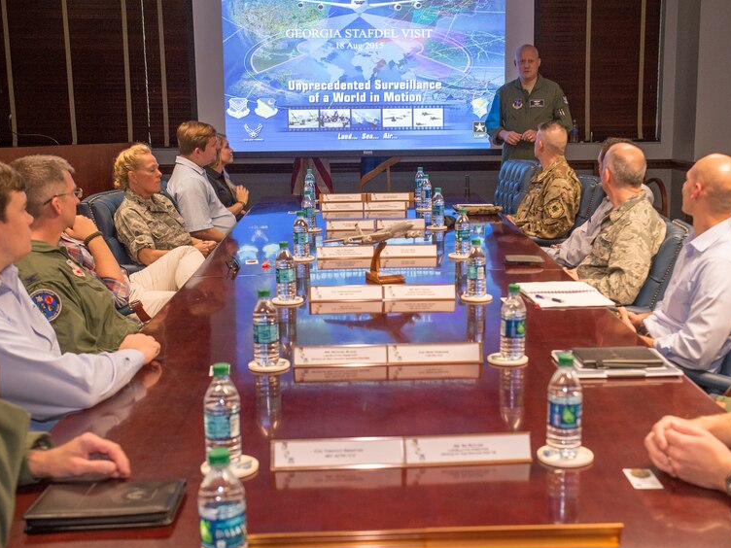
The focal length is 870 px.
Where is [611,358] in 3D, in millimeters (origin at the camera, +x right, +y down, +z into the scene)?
(598, 204, 2084)

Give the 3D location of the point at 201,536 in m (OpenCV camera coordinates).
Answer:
(-0.23, 0.37, 1.25)

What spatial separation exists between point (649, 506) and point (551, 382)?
32 centimetres

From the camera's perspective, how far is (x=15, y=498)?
57.5 inches

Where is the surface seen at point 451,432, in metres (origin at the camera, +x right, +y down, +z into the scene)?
(0.17, 0.31, 1.69)

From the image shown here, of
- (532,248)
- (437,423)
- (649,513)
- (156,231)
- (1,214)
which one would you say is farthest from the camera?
(156,231)

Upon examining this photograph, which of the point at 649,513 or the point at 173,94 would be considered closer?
the point at 649,513

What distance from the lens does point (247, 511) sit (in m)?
1.40

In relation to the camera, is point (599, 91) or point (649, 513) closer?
point (649, 513)

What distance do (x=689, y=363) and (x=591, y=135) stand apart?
6383 millimetres

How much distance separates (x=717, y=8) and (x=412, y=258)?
5.75 m

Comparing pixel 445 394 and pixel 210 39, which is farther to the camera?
pixel 210 39

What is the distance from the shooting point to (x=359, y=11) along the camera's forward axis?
295 inches

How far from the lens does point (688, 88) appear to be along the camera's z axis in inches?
323

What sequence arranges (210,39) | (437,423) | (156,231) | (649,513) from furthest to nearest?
(210,39) → (156,231) → (437,423) → (649,513)

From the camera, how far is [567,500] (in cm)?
140

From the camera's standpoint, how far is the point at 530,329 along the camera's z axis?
247 centimetres

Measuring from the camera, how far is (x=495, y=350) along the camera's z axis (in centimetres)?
225

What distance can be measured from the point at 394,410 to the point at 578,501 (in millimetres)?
513

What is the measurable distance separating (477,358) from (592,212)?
3357 mm

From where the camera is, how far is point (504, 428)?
1711 millimetres

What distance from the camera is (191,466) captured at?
1594 mm

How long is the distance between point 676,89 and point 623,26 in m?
0.83
